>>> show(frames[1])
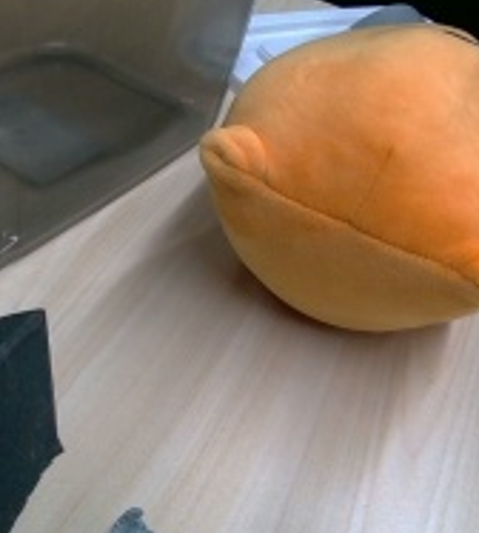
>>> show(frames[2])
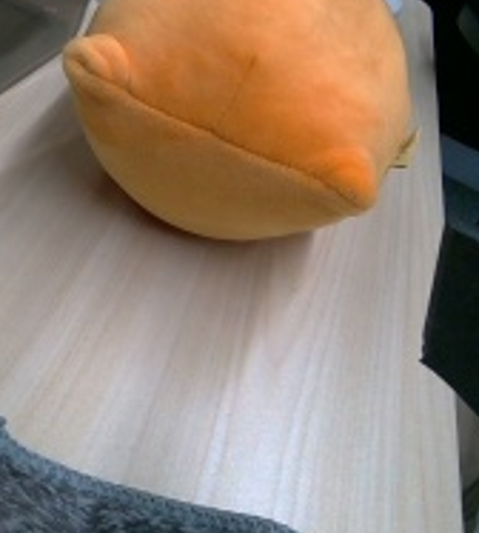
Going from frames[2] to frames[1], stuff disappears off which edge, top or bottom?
bottom
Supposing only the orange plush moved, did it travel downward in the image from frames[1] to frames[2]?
no
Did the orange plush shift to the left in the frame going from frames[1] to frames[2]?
yes
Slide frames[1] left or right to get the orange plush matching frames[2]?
left
